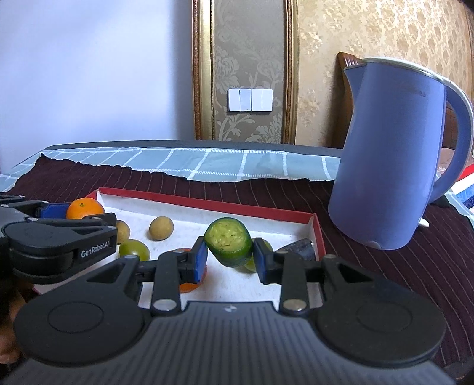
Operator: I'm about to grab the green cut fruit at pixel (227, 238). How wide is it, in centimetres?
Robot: 3.4 centimetres.
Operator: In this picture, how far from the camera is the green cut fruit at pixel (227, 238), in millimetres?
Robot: 133 millimetres.
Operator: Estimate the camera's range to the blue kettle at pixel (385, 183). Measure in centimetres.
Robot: 20.9 centimetres.
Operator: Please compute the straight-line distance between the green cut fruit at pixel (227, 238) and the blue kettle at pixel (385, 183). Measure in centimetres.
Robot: 19.9 centimetres.
